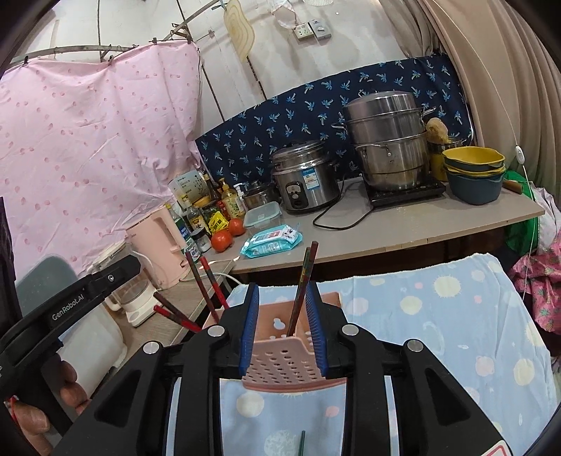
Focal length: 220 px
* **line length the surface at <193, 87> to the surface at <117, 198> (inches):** 31
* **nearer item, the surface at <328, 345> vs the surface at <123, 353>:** surface at <328, 345>
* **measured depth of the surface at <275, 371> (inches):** 10
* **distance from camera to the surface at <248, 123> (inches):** 39
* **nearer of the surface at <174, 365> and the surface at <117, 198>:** surface at <174, 365>
